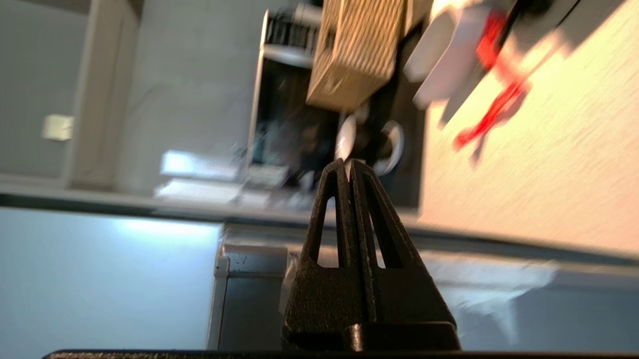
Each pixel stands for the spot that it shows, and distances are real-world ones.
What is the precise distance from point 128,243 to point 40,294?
6.40 inches

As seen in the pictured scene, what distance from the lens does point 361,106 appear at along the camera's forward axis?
2.798 ft

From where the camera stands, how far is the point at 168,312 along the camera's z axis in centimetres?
62.7

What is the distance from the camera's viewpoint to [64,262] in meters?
0.588

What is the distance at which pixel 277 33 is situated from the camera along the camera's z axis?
943 millimetres

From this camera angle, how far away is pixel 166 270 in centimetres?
63.3

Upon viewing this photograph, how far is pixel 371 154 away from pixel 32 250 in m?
0.665

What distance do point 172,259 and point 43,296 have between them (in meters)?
0.219

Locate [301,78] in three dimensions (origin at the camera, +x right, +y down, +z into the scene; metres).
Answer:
(-0.053, -0.308, 0.963)

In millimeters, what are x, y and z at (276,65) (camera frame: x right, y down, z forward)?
(-124, -340, 944)

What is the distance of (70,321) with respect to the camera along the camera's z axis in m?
0.581

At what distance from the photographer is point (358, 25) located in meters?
0.677

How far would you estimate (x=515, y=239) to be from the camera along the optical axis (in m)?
0.370

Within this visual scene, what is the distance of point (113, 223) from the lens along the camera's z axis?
0.615 m

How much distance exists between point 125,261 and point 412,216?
54.9 centimetres

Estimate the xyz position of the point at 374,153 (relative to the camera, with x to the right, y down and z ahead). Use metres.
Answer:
(0.117, -0.057, 0.680)

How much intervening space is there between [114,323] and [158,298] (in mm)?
84

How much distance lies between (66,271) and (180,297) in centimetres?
20.5
